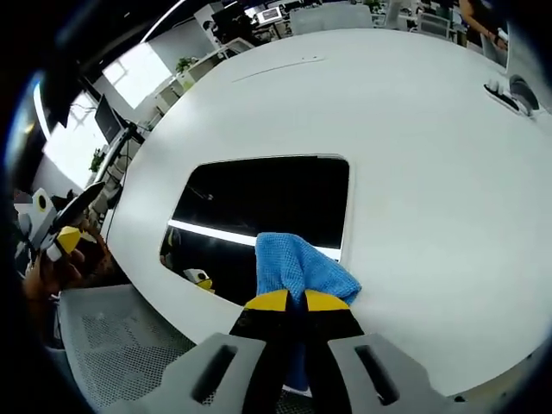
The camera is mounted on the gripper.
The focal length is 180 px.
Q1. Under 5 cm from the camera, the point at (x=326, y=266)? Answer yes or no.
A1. no

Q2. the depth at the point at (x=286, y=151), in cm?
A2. 20.4 cm

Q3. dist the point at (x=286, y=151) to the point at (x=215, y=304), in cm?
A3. 18.3 cm

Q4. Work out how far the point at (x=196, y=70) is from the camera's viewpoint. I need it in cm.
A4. 263.6 cm

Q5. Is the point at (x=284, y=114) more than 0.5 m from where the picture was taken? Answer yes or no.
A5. no

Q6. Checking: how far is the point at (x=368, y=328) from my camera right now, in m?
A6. 0.101 m

